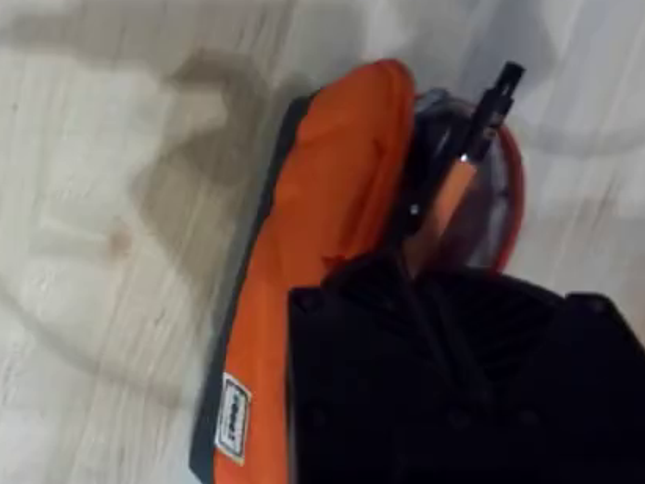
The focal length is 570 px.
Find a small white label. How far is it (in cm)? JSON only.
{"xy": [236, 401], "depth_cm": 25.9}
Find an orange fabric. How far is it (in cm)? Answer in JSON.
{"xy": [336, 184], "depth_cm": 22.0}
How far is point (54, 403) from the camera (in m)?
0.295
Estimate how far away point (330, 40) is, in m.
0.287
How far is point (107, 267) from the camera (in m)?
0.288
